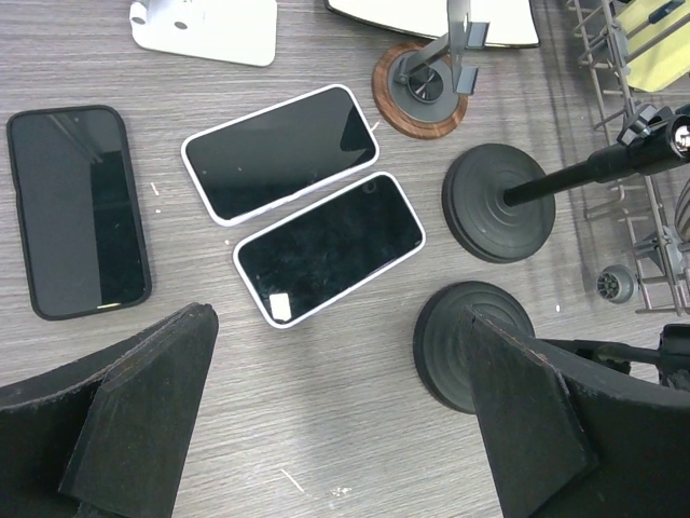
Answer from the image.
1. In the actual world, the wooden-based stand located at (421, 92) is how far from the black phone located at (78, 210)? Answer in centimetres.
I get 29.2 centimeters.
2. Roughly how long would you say the black phone is? Answer in centimetres.
15.1 centimeters end to end.
3. camera to the wooden-based stand distance pls
Answer in centimetres.
It's 37.6 centimeters away.
4. Work out how far the black phone is from the camera's viewpoint. Answer in centimetres.
29.7 centimeters or so.
